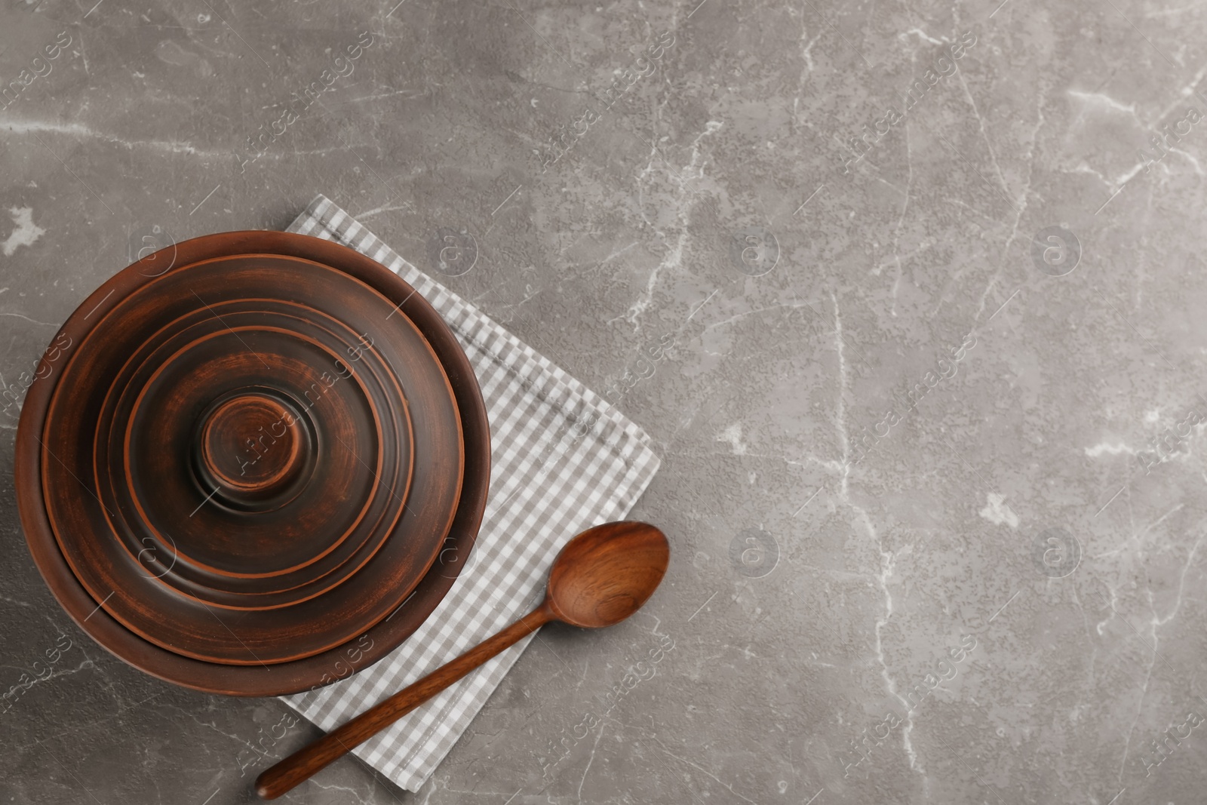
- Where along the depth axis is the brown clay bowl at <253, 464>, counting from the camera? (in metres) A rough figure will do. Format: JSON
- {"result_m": 0.45}
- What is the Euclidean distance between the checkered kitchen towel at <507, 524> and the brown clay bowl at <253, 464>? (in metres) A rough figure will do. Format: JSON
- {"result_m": 0.19}
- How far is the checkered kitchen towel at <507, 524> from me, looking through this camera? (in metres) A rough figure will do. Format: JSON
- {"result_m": 0.60}
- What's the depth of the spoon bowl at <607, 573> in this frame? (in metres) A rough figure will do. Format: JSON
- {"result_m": 0.60}
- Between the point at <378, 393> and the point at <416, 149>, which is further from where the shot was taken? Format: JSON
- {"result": "point at <416, 149>"}
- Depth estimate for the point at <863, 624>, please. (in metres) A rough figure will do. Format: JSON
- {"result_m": 0.64}
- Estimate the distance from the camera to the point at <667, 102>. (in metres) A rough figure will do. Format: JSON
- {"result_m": 0.65}
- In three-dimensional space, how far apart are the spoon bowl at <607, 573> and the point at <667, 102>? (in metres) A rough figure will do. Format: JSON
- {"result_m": 0.29}
